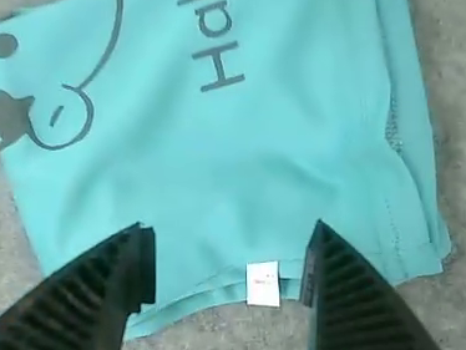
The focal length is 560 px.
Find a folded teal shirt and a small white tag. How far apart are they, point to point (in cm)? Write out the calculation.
Folded teal shirt: at (208, 147), depth: about 22.5 cm
Small white tag: at (263, 283), depth: about 22.6 cm
Offset across the image: about 5.9 cm
Depth offset = 22.6 - 22.5 = 0.1 cm
Straight-line distance = sqrt(offset across the image^2 + depth offset^2) = sqrt(5.9^2 + 0.1^2) = 5.9 cm
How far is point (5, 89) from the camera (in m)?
0.224
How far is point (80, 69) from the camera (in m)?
0.224
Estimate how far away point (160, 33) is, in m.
0.220
